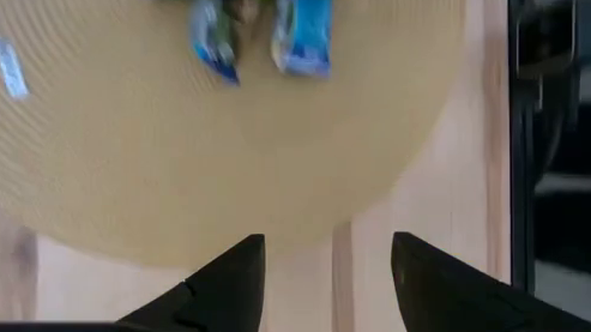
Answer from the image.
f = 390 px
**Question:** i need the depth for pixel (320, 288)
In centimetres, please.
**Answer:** 25.3 cm

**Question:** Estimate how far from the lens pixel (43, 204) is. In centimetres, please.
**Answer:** 22.0 cm

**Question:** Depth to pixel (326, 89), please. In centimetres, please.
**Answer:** 26.2 cm

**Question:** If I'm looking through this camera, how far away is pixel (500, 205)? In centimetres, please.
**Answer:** 28.8 cm

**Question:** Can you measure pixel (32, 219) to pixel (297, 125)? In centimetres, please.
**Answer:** 16.6 cm

